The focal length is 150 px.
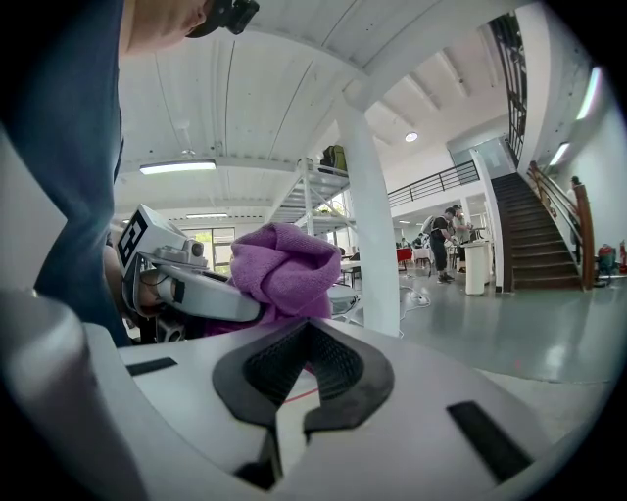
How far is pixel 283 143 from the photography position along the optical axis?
2.011 meters

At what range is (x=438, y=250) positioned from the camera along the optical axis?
244.7 centimetres

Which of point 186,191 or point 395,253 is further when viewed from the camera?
point 186,191

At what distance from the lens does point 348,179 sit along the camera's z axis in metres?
1.423

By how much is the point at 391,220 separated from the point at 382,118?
566.4 cm

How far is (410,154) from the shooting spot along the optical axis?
209.53 inches

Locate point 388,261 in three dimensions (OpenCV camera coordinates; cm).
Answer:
(62.1, 12.2, 113.1)

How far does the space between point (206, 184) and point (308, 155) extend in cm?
241.2

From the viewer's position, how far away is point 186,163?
59.79 inches

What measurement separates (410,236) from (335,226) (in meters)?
8.353

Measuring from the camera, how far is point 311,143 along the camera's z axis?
1908 millimetres

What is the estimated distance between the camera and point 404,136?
492.4 cm

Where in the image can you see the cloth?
(285,272)

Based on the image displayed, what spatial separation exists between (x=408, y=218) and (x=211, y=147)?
311.79 inches

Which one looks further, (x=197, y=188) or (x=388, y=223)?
(x=197, y=188)

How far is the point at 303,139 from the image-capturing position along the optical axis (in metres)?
1.967

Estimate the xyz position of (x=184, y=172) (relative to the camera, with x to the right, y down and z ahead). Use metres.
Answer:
(-2.446, -1.426, 2.146)

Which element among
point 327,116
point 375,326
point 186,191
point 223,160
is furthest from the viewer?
point 186,191
